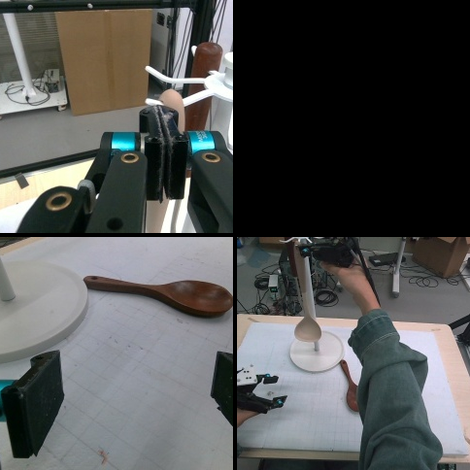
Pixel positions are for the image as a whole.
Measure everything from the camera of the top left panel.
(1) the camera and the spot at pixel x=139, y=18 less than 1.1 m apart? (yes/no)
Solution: no
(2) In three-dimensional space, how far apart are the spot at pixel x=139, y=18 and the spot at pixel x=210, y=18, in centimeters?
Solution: Straight-line distance, the spot at pixel x=139, y=18 to the spot at pixel x=210, y=18: 72.0 cm.
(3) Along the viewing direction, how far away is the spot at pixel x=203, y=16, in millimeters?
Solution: The range from the camera to the spot at pixel x=203, y=16 is 1050 mm.
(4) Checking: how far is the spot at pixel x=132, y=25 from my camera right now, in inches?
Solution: In this image, the depth of the spot at pixel x=132, y=25 is roughly 65.4 in.
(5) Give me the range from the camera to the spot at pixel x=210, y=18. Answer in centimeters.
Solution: Measured from the camera, the spot at pixel x=210, y=18 is 104.7 cm away.
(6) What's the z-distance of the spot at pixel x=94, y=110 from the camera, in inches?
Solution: The camera sees the spot at pixel x=94, y=110 at a depth of 78.7 in.
